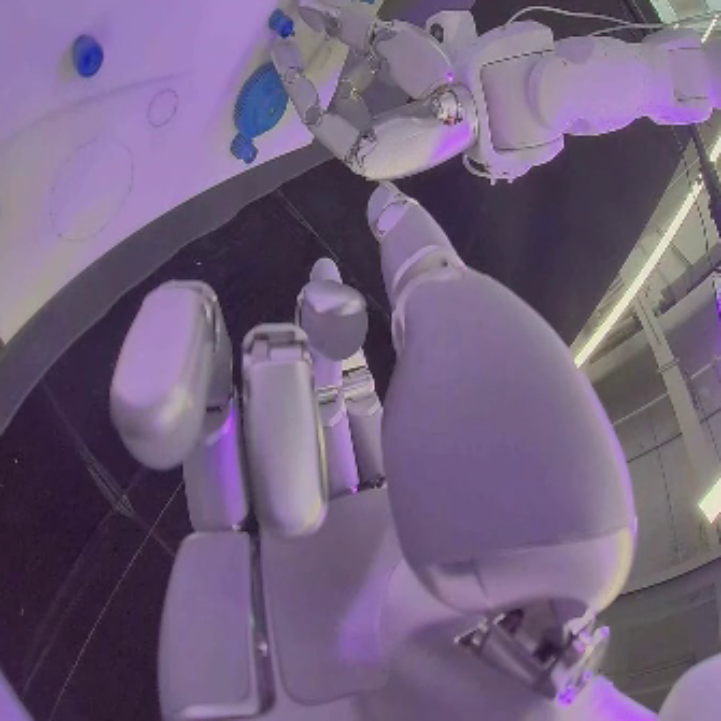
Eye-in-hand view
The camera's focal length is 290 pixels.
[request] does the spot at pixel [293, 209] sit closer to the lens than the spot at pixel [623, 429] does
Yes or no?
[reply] yes
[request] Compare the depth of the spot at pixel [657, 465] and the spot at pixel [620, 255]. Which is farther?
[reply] the spot at pixel [657, 465]
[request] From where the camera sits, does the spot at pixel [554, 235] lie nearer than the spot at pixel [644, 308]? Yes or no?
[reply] yes
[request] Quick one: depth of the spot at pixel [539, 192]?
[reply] roughly 0.891 m
